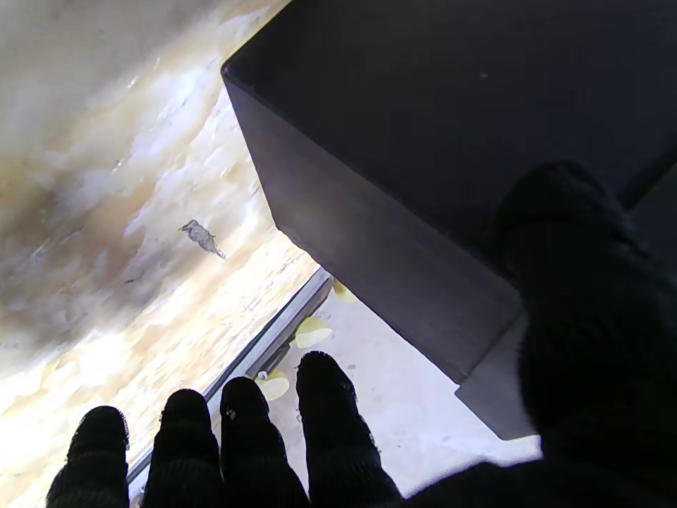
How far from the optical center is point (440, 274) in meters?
0.124

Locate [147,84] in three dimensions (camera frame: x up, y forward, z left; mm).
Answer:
(51, 108, 57)

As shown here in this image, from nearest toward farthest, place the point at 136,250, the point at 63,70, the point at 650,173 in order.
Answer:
the point at 63,70 → the point at 650,173 → the point at 136,250

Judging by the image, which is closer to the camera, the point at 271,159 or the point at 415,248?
the point at 415,248

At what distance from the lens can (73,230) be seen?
0.119m

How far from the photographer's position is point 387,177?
10.9cm

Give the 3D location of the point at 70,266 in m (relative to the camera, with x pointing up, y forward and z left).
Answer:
(-0.005, 0.129, 0.098)

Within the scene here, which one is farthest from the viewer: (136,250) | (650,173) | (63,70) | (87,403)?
(87,403)

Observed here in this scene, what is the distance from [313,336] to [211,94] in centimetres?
39.1

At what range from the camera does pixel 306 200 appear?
0.166 m

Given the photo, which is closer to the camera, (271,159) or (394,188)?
(394,188)

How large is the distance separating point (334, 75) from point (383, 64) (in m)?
0.015

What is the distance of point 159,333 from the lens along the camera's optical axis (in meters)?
0.227

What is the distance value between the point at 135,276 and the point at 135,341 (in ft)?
0.207

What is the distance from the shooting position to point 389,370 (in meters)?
0.453

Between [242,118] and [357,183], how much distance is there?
6.2 centimetres

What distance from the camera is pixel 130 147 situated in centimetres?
11.7

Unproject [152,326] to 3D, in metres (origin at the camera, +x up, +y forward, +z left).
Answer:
(-0.043, 0.214, 0.109)

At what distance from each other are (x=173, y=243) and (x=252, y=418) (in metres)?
0.091

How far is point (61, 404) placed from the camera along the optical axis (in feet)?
0.614

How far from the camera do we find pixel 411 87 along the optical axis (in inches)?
4.59

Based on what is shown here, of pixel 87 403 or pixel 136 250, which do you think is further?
pixel 87 403

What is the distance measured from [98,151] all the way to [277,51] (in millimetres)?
65
